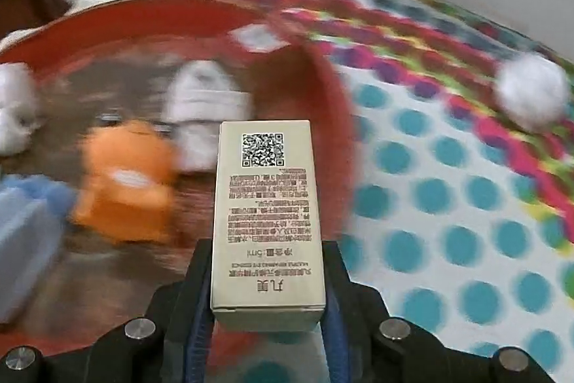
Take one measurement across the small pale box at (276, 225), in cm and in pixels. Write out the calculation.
Physical span ≈ 2.9 cm
Endpoints: (213, 227), (320, 225)
Span in pixels = √((320 − 213)² + (227 − 225)²) = 107 px
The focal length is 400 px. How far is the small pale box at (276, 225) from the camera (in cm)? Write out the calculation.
Depth = focal length × physical span ÷ span in pixels = 400 × 2.9 ÷ 107 = 10.8 cm
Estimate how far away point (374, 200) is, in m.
0.218
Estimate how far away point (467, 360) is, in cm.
6.9
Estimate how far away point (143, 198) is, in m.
0.180
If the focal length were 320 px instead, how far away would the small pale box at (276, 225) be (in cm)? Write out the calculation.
Depth = focal length × physical span ÷ span in pixels = 320 × 2.9 ÷ 107 = 8.7 cm
